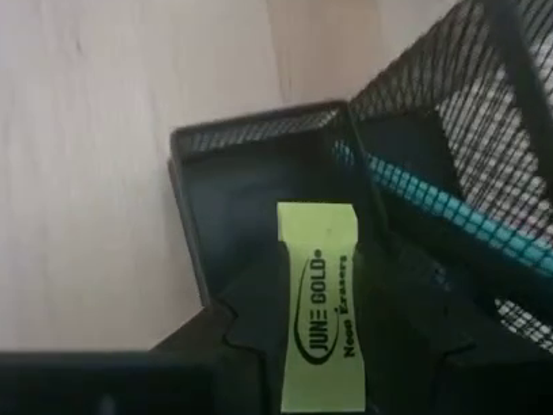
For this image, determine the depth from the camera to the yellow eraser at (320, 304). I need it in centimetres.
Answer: 9.8 cm.
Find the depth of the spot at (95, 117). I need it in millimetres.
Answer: 145 mm.
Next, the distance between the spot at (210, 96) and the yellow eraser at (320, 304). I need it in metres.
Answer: 0.090 m.
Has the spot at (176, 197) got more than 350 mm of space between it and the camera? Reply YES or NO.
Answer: NO.
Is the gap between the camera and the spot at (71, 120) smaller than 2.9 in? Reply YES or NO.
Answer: NO.
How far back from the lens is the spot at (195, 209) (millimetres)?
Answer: 147 mm.
